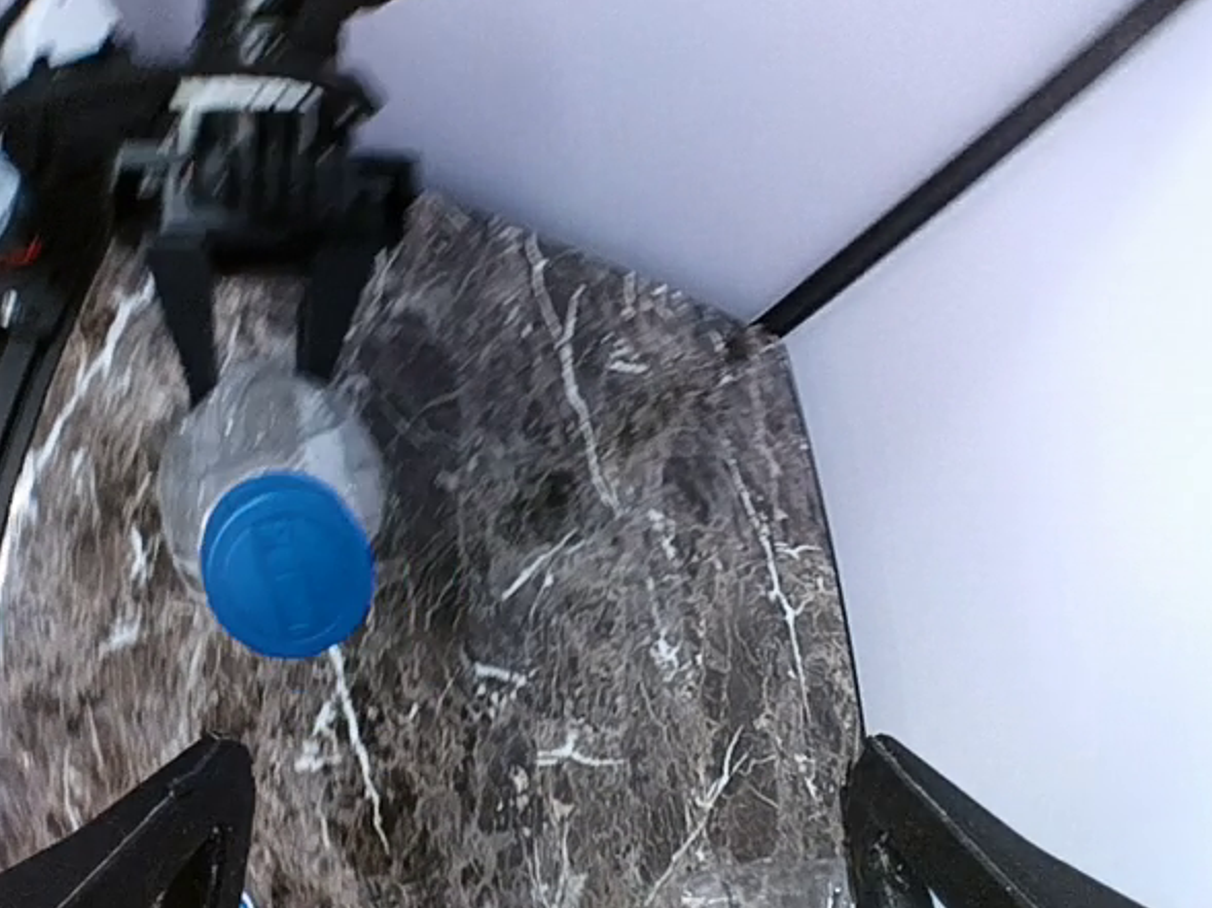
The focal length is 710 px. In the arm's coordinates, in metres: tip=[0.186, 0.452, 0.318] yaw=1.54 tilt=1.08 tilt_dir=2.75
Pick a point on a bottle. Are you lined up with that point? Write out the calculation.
Bottle: pixel (235, 544)
Spot straight below the gripper: (227, 771)
Error right in the image ≈ -0.046 m
Error up in the image ≈ 0.035 m
Image right, in the arm's axes = (cos(yaw), sin(yaw)) = (cos(1.54), sin(1.54)) = (0.031, 1.000)
Image up, in the arm's axes = (-sin(yaw), cos(yaw)) = (-1.000, 0.031)
Move = error right × image right + error up × image up = -0.046 × (0.031, 1.000) + 0.035 × (-1.000, 0.031) = (-0.036, -0.045) m
New position = tip + move = (0.186, 0.452) + (-0.036, -0.045) = (0.150, 0.407) m
Distance to move = √((-0.036)² + (-0.045)²) = 0.058 m
Lined up (within 0.02 m)? 0.058 ≥ 0.02, so no
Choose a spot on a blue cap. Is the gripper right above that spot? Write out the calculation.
Blue cap: pixel (287, 550)
Spot straight below the gripper: (227, 771)
Error right in the image ≈ -0.037 m, after correcting for the viewing angle (in raw pixels, the point is right of the landing spot)
Error up in the image ≈ 0.036 m
Image right, in the arm's axes = (cos(yaw), sin(yaw)) = (cos(1.54), sin(1.54)) = (0.031, 1.000)
Image up, in the arm's axes = (-sin(yaw), cos(yaw)) = (-1.000, 0.031)
Move = error right × image right + error up × image up = -0.037 × (0.031, 1.000) + 0.036 × (-1.000, 0.031) = (-0.037, -0.036) m
New position = tip + move = (0.186, 0.452) + (-0.037, -0.036) = (0.149, 0.416) m
Distance to move = √((-0.037)² + (-0.036)²) = 0.052 m
Lined up (within 0.02 m)? 0.052 ≥ 0.02, so no
